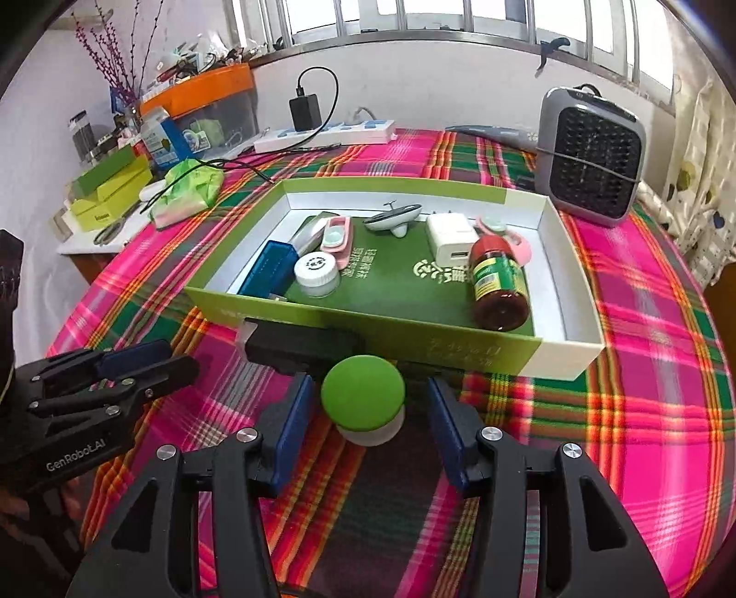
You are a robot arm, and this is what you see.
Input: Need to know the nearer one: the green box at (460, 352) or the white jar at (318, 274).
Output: green box
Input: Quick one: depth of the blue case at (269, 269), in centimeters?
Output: 17.4
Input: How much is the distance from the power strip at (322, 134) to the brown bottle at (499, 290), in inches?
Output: 16.1
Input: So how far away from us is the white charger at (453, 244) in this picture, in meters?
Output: 0.174
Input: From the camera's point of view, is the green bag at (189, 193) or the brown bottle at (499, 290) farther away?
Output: green bag
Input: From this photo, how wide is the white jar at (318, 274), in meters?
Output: 0.026
